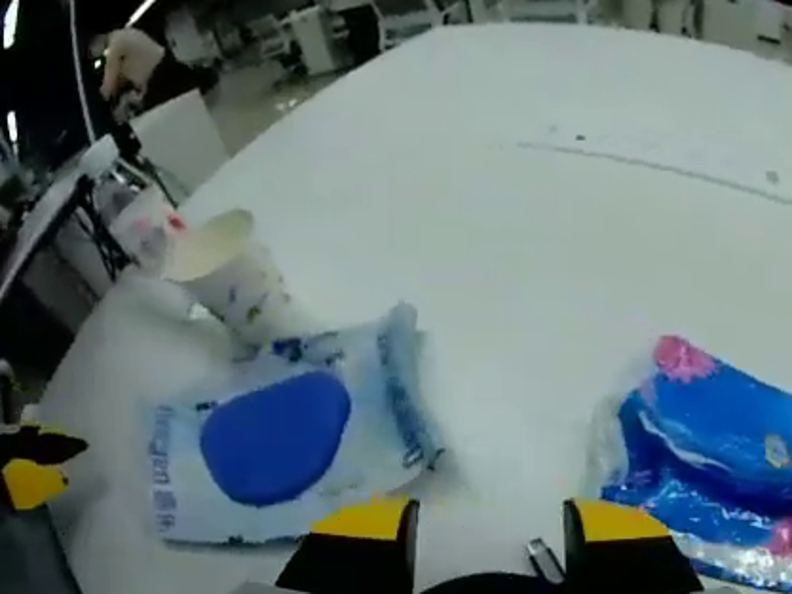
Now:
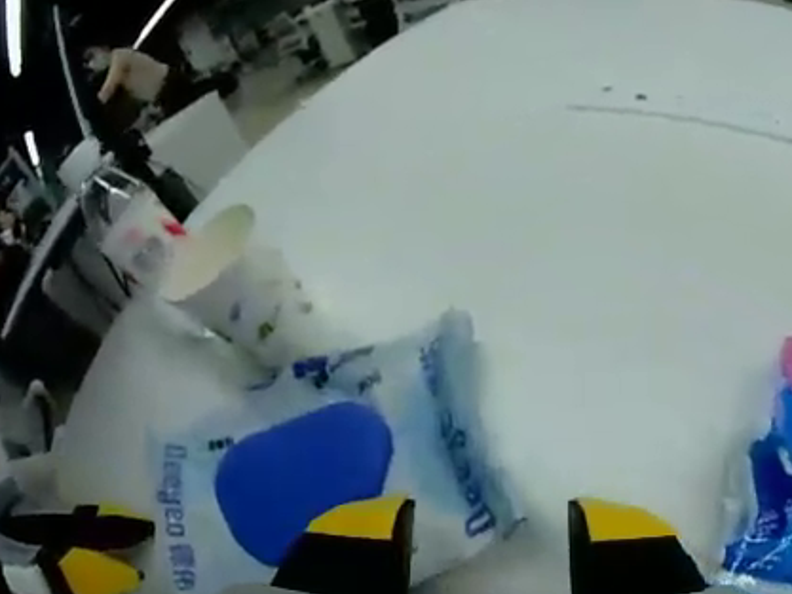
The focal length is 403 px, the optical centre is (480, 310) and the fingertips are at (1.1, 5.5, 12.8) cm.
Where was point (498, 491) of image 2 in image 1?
[428, 436]
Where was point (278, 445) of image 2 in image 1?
[256, 407]
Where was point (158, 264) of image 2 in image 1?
[161, 252]
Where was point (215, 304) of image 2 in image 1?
[213, 288]
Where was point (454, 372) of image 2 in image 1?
[401, 353]
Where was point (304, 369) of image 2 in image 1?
[282, 347]
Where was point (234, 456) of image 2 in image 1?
[218, 416]
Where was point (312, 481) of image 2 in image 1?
[283, 437]
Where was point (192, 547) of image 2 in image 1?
[175, 493]
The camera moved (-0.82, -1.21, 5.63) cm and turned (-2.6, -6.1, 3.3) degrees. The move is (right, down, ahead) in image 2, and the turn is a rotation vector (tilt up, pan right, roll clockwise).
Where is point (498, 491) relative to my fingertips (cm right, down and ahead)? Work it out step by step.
Same point in image 1: (428, 436)
Lens distortion: too large to triangulate
Depth ≈ 12.2 cm
Right of the camera ≈ 0.6 cm
Down from the camera ≈ 5.9 cm
Offset = (right, down, depth) − fingertips = (0.6, 5.9, 12.2) − (1.1, 5.5, 12.8) = (-0.5, 0.4, -0.6) cm
Between the fingers? yes
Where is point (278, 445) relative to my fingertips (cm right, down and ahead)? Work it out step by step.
Same point in image 1: (256, 407)
Lens distortion: large, but it has little effect on this depth
With the camera's turn undone = (256, 407) rotated by (2.6, 6.1, -3.3) degrees = (316, 394)
Parallax in y = 394 − 445 = -51 px
Pixels from centre = 394 − 310 = 84 px
Depth = (focal length × move down − pixels from centre × move ahead) / parallax = (403 × (-1.21) − 84 × 5.63) / (-51) = (-487.63 − 472.92) / (-51) = -960.55 / (-51) = 18.8 cm
Right of the camera ≈ -10.8 cm
Down from the camera ≈ 7.2 cm
Offset = (right, down, depth) − fingertips = (-10.8, 7.2, 18.8) − (1.1, 5.5, 12.8) = (-11.9, 1.7, 6.0) cm
Between the fingers? no
